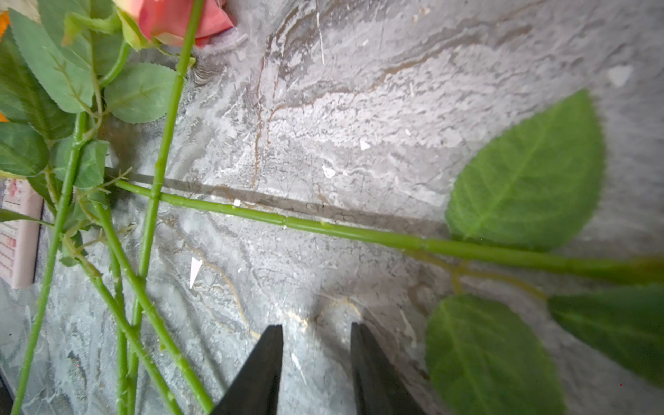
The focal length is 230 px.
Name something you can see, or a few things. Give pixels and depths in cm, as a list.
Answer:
- loose stem (323,227): 10.1 cm

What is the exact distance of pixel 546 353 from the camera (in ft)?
0.216

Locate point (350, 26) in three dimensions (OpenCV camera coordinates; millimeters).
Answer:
(15, -79, 110)

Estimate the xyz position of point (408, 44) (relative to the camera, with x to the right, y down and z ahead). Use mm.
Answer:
(38, -63, 98)

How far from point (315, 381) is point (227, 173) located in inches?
4.44

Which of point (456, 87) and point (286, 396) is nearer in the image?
point (456, 87)

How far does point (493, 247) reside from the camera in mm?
74

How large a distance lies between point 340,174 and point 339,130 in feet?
0.064

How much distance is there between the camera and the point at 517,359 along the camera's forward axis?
67 mm

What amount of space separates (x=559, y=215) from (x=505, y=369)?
0.046m

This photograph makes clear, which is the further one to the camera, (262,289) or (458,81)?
(262,289)

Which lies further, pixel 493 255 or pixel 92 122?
pixel 92 122

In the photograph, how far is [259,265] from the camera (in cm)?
12.5

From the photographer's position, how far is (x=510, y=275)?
0.253 ft

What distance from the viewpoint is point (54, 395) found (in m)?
0.228

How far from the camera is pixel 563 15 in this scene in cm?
7.6

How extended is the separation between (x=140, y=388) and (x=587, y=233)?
25.7 cm

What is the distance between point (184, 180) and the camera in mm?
159
